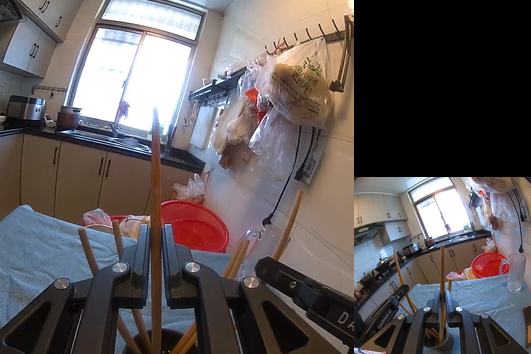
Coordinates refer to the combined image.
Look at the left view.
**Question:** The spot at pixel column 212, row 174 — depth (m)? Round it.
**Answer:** approximately 1.24 m

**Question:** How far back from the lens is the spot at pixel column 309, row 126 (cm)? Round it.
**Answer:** approximately 53 cm

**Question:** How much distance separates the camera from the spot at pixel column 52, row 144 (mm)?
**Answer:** approximately 1142 mm

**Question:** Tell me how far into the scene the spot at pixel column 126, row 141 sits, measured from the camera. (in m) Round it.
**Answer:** approximately 1.49 m

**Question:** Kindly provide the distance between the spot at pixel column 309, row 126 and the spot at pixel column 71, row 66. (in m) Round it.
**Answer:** approximately 2.01 m

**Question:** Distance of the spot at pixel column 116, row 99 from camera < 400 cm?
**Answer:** yes

